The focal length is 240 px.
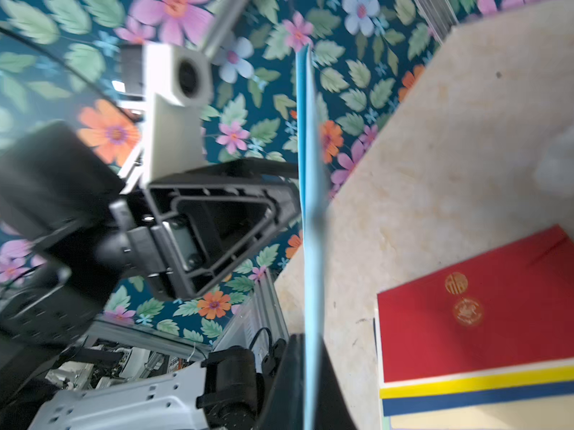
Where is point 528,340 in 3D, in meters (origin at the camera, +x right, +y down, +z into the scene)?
(0.222, 0.108, 0.213)

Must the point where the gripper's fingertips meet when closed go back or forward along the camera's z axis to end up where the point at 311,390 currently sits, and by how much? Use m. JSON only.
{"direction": "back", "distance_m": 0.035}

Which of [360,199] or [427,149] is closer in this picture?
[427,149]

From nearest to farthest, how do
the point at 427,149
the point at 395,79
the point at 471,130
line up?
the point at 471,130 < the point at 427,149 < the point at 395,79

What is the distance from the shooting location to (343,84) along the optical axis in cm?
54.4

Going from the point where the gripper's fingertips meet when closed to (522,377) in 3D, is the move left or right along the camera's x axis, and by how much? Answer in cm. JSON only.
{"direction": "right", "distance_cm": 20.3}

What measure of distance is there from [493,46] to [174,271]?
22.93 inches

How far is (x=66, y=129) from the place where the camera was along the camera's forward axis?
0.520 feet

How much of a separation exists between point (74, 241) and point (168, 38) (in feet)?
1.40

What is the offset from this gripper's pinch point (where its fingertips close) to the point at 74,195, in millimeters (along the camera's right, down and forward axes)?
(-141, -60, 64)

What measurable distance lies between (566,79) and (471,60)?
0.18 meters

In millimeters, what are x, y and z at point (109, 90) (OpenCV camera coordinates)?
(-330, -218, 462)

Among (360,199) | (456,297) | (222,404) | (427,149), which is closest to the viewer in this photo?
(456,297)

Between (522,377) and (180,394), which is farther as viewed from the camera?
(180,394)

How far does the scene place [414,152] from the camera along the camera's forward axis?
430 mm

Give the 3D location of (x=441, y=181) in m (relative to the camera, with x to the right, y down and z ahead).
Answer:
(0.239, -0.049, 0.360)

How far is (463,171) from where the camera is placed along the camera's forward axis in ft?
1.11

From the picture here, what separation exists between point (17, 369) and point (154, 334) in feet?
1.67

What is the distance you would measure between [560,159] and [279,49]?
476mm

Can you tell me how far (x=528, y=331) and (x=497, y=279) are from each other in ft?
0.17

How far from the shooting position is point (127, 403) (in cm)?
30.5

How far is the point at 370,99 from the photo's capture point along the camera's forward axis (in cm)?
57.2

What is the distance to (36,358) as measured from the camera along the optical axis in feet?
0.68

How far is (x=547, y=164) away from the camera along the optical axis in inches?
10.14

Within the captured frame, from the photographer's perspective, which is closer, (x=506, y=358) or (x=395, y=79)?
(x=506, y=358)

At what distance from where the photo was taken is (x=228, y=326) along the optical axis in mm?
693

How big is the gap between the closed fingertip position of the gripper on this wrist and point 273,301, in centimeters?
49.9
